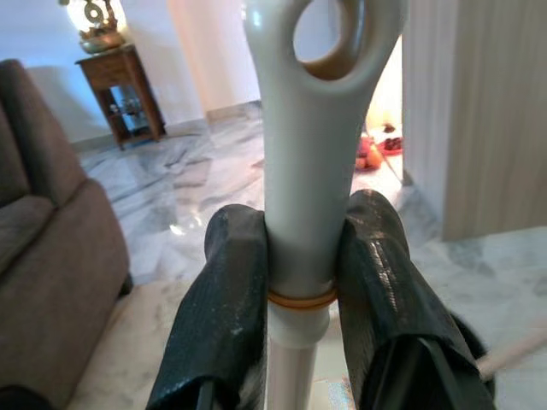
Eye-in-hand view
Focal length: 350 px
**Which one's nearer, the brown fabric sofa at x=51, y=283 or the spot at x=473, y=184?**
That would be the brown fabric sofa at x=51, y=283.

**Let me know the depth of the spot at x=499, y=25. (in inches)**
Its depth is about 31.3 in.

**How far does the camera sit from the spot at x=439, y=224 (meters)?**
I'd estimate 1.147 m.

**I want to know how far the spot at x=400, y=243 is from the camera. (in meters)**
Roughly 0.080 m from the viewpoint.

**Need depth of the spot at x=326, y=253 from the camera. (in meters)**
The depth is 0.085 m.

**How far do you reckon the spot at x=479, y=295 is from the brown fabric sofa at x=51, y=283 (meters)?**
The distance is about 1.102 m.

